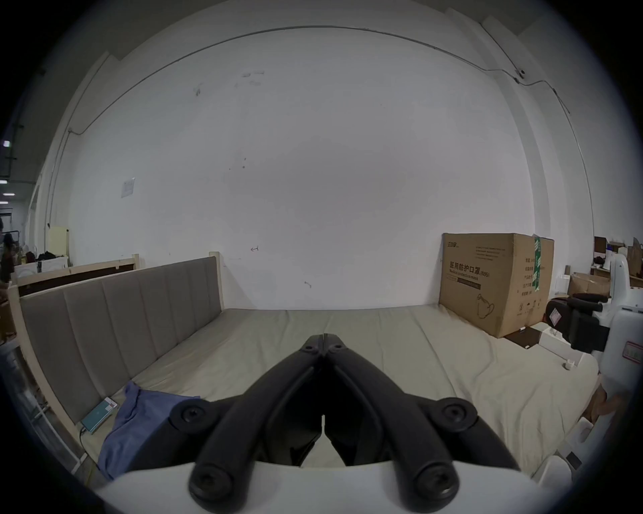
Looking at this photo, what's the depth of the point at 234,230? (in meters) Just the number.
1.13

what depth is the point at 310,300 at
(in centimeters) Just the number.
117

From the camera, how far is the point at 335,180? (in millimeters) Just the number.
1115

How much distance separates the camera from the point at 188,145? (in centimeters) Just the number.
107

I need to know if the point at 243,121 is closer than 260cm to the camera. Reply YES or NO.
YES

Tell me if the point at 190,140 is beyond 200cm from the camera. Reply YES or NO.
NO

